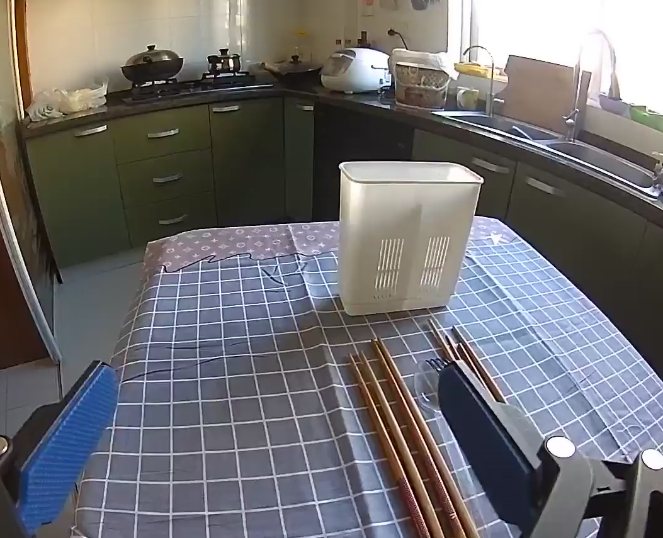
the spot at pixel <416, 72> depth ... 124.9 centimetres
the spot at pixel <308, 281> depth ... 48.3 centimetres
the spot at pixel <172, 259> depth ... 51.4 centimetres
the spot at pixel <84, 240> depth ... 157.2 centimetres
